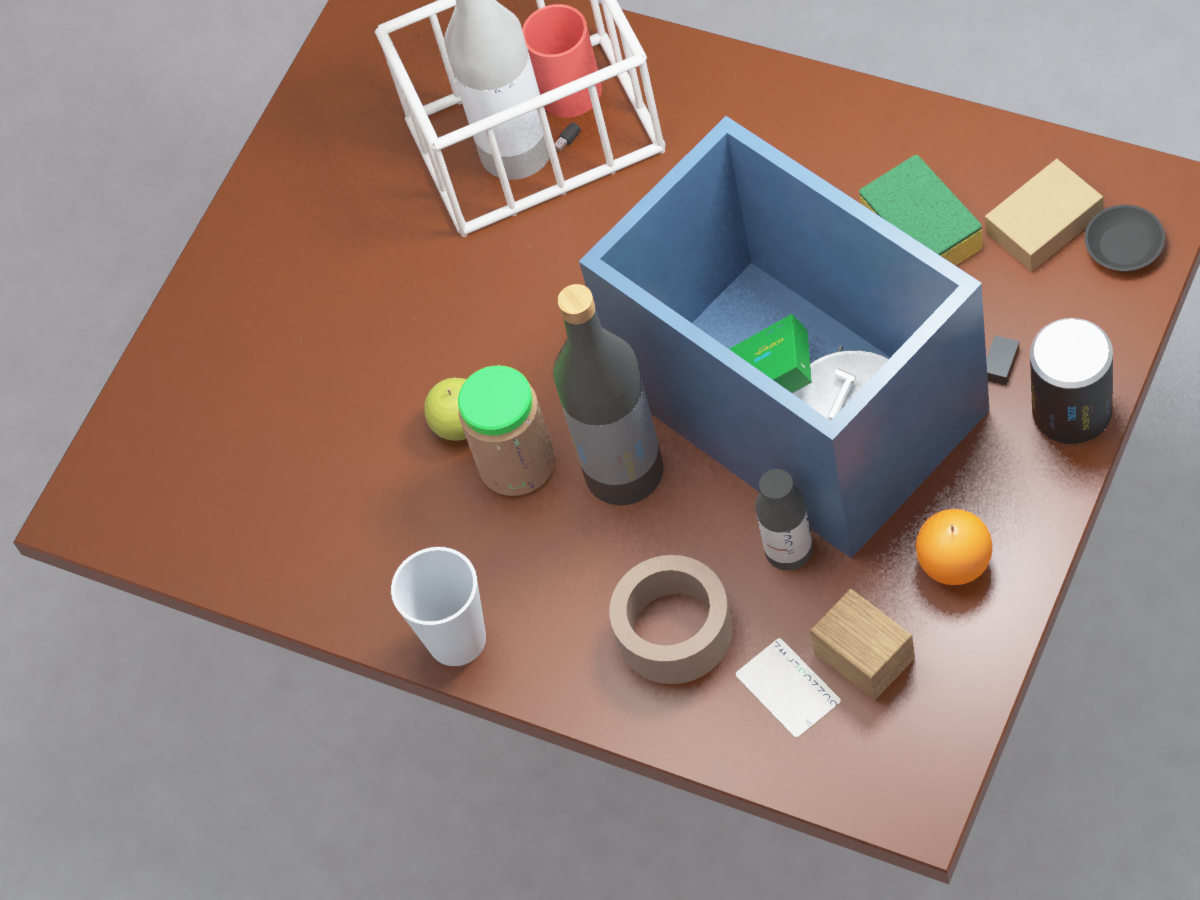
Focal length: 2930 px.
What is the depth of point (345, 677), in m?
3.523
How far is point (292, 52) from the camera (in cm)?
401.4
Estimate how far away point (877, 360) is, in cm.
275.8
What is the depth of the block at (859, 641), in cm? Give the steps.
Real size ≈ 8.2 cm
Edge pixels: (826, 615), (899, 672)
Size in pixels = √((899 - 826)² + (672 - 615)²) = 93 px
Depth = focal length · real size / size in pixels = 2930 · 8.2 / 93 = 258.3 cm
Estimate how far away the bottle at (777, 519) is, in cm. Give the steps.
Real size ≈ 4.3 cm
Edge pixels: (759, 523), (806, 515)
Size in pixels = √((806 - 759)² + (523 - 515)²) = 48 px
Depth = focal length · real size / size in pixels = 2930 · 4.3 / 48 = 262.5 cm
